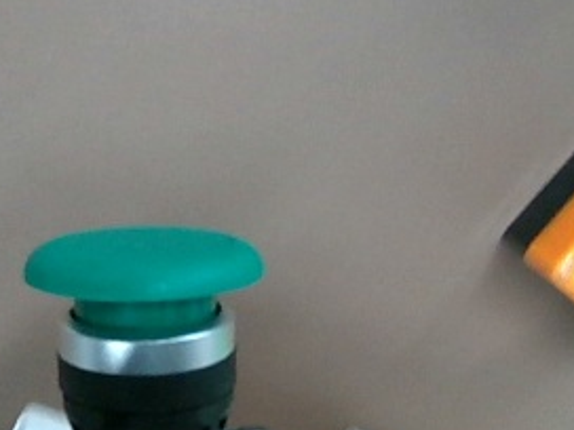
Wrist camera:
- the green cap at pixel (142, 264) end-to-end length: 1.5 inches.
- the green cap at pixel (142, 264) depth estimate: 5.4 inches.
